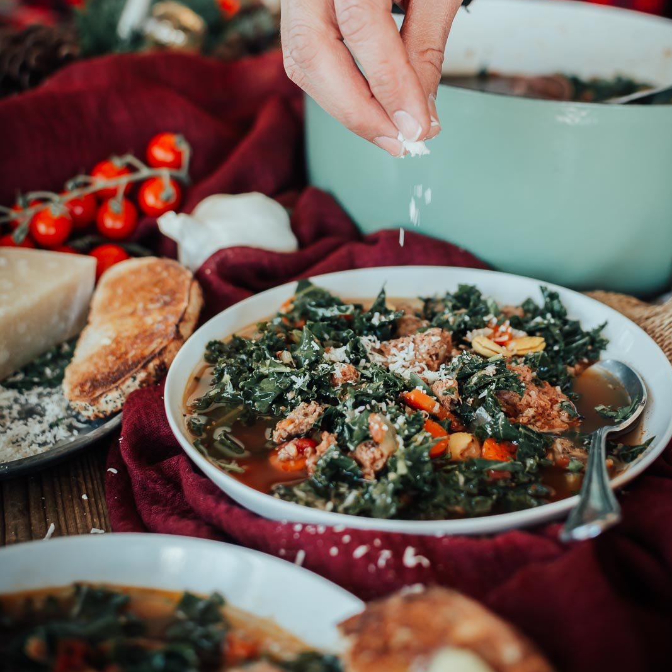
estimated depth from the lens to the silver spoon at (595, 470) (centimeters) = 48
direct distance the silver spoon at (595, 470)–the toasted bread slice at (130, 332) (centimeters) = 25
